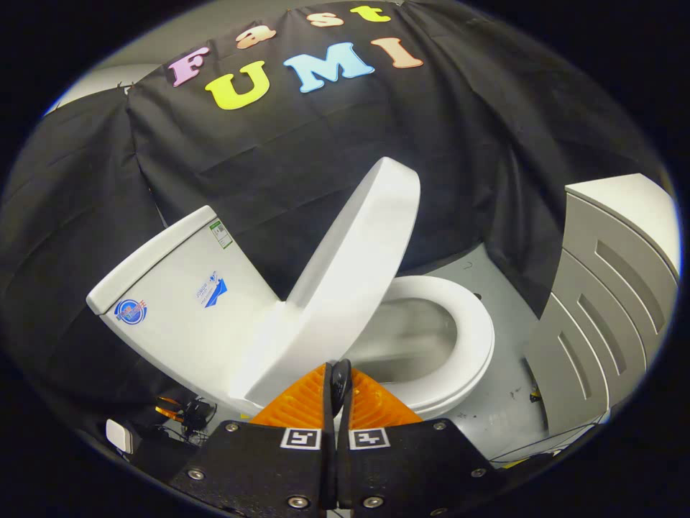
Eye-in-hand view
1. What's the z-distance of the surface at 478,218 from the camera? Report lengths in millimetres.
about 1081 millimetres
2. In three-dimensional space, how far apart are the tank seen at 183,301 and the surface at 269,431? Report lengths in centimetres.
about 35.8 centimetres
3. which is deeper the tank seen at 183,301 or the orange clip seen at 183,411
the orange clip
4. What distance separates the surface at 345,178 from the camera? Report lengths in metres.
about 0.973 metres
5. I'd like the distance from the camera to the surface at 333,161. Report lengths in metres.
about 0.940 metres
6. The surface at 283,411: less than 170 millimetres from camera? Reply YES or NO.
YES
